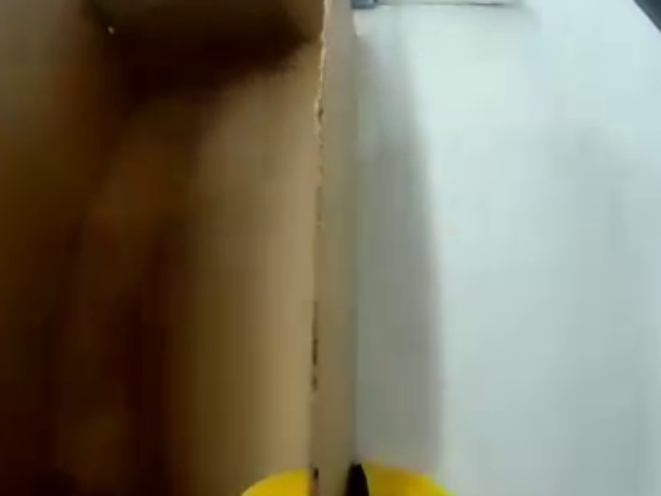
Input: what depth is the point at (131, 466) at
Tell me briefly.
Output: Looks like 12.4 centimetres.
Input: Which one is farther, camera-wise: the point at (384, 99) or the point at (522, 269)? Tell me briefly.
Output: It's the point at (384, 99).
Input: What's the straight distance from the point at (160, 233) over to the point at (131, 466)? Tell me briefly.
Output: Roughly 10.7 centimetres.
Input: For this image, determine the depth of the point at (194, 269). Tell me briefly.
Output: I'd estimate 15.7 centimetres.
